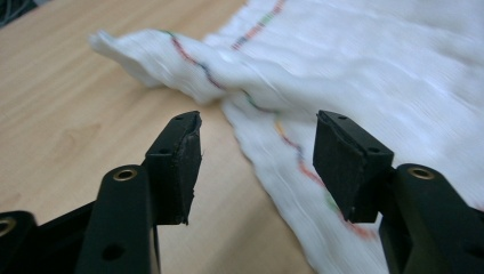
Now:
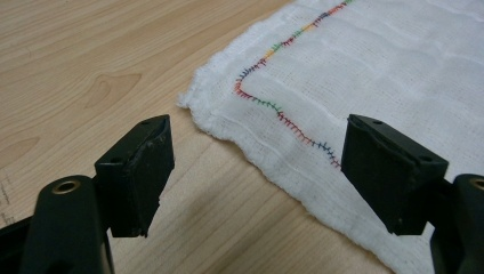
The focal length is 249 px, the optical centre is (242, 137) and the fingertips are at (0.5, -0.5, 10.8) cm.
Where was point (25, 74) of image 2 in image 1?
[5, 138]
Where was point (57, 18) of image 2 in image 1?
[28, 81]
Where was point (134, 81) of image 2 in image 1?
[94, 132]
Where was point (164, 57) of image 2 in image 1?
[119, 105]
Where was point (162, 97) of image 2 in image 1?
[118, 143]
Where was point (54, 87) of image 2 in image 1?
[29, 147]
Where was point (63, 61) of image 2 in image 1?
[35, 121]
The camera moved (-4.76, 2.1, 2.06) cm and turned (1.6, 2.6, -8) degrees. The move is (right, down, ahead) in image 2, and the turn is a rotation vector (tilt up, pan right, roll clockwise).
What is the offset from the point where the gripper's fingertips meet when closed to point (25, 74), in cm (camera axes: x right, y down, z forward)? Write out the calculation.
Match in image 1: (5, 138)
Lens distortion: small
Corrected for the turn = (5, 138) rotated by (-1.6, -2.6, 8) degrees = (-15, 110)
Shift in x = -15 − 25 = -40 px
Pixels from centre = -15 − 242 = -257 px
Depth = (focal length × move right − pixels from centre × move ahead) ÷ shift = (249 × (-4.76) − (-257) × 2.06) ÷ (-40) = (-1185.24 − (-529.42)) ÷ (-40) = -655.82 ÷ (-40) = 16.4 cm
Right of the camera = (x − centre x) × depth ÷ focal length = (25 − 242) × 16.4 ÷ 249 = -14.3 cm
Down from the camera = (y − centre y) × depth ÷ focal length = (74 − 137) × 16.4 ÷ 249 = -4.1 cm
From the fingertips = (right, down, depth) − fingertips = (-14.3, -4.1, 16.4) − (0.5, -0.5, 10.8) = (-14.8, -3.6, 5.6) cm
Between the fingers? no
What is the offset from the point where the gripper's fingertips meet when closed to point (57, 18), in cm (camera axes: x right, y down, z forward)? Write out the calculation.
Match in image 1: (28, 81)
Lens distortion: small
Corrected for the turn = (28, 81) rotated by (-1.6, -2.6, 8) degrees = (19, 55)
Shift in x = 19 − 57 = -38 px
Pixels from centre = 19 − 242 = -223 px
Depth = (focal length × move right − pixels from centre × move ahead) ÷ shift = (249 × (-4.76) − (-223) × 2.06) ÷ (-38) = (-1185.24 − (-459.38)) ÷ (-38) = -725.86 ÷ (-38) = 19.1 cm
Right of the camera ≈ -14.3 cm
Down from the camera ≈ -9.3 cm
From the fingertips = (right, down, depth) − fingertips = (-14.3, -9.3, 19.1) − (0.5, -0.5, 10.8) = (-14.8, -8.8, 8.3) cm
Between the fingers? no
